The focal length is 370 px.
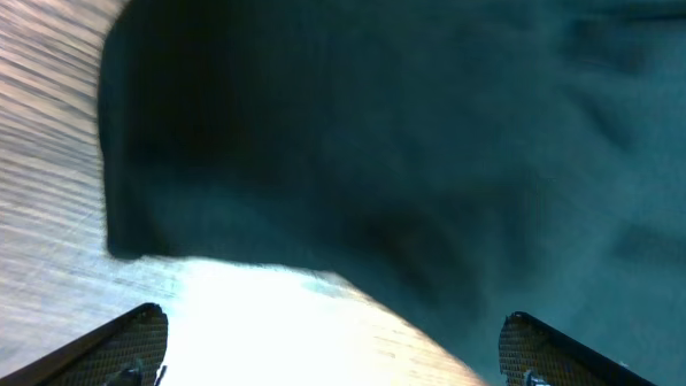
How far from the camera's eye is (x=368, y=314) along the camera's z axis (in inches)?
6.54

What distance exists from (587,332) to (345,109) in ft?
0.567

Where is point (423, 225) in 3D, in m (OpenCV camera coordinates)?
(0.032, 0.013, 0.151)

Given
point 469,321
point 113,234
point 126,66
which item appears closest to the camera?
point 126,66

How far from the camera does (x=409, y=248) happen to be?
154mm

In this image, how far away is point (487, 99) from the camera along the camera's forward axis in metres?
0.134

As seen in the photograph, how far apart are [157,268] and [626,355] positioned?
24.0cm

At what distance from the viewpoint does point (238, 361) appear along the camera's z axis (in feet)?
0.544

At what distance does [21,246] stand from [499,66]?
0.180 meters

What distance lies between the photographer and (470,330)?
0.179 m

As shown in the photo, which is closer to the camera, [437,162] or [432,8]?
[432,8]

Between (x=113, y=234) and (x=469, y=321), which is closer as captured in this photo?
(x=113, y=234)

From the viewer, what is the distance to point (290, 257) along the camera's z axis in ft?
0.482

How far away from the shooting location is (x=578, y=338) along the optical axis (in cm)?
19.2

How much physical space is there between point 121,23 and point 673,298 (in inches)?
10.55

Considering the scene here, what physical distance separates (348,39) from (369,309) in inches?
4.38

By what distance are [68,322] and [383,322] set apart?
12.9 centimetres

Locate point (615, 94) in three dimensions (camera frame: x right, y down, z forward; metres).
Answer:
(0.103, -0.037, 0.141)

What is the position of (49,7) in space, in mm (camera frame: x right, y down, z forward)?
(-83, -52, 103)

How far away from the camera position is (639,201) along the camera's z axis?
0.163 meters

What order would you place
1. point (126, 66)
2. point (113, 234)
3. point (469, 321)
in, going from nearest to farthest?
point (126, 66), point (113, 234), point (469, 321)

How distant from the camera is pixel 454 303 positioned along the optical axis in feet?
0.560

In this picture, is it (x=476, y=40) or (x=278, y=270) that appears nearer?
(x=476, y=40)
